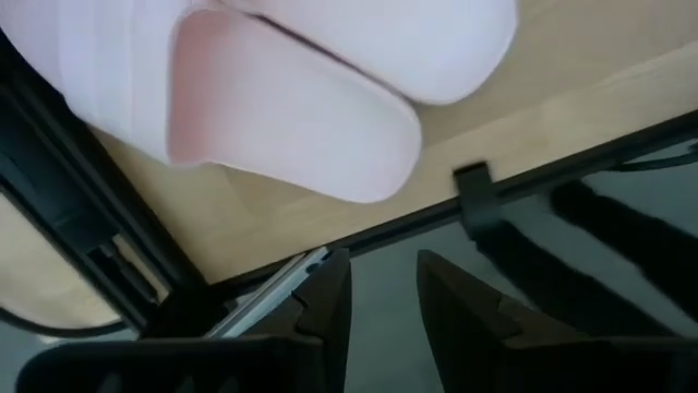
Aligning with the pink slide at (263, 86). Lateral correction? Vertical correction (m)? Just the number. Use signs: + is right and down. -0.065, -0.047
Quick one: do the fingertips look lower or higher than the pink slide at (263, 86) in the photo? lower
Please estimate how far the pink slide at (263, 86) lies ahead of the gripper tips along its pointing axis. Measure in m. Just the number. 0.129
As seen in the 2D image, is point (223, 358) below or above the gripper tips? below
